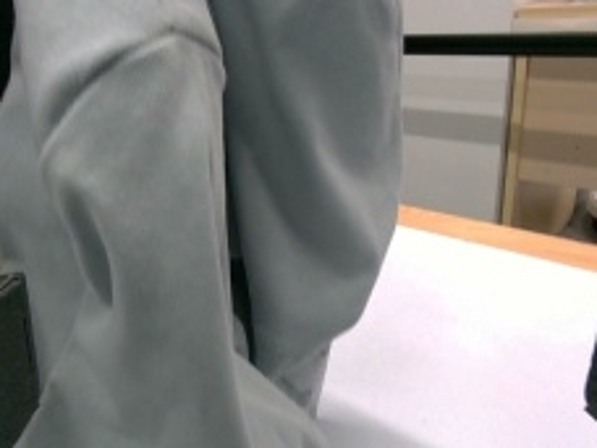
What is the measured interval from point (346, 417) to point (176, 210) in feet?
0.66

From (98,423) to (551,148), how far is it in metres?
1.42

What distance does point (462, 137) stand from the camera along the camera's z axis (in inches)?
57.85

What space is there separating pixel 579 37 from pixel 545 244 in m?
0.64

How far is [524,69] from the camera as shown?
1.35 metres

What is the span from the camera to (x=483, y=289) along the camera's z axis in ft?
1.34

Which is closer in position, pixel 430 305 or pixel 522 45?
pixel 430 305

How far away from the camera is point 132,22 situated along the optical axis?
0.398ft

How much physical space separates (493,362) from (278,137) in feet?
0.72

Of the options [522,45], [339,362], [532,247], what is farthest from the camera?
[522,45]

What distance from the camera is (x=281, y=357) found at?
0.20 m

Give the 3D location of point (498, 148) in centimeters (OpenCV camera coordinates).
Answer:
(48.4, -18.3, 143.3)

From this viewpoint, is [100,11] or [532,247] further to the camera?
[532,247]

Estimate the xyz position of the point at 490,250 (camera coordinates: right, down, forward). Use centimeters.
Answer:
(15.3, 2.2, 46.6)

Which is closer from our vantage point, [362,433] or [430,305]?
[362,433]

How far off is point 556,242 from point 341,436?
12.94 inches

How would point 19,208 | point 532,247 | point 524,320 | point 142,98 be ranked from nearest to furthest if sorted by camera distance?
point 142,98 → point 19,208 → point 524,320 → point 532,247

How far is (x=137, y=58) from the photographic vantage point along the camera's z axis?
120 millimetres

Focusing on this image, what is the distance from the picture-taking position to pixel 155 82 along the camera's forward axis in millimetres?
122

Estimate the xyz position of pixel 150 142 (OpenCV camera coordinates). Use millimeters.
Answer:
(-32, -18, 123)

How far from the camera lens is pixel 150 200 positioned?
123 mm

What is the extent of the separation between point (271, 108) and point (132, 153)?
60 millimetres

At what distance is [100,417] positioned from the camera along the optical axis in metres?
0.15
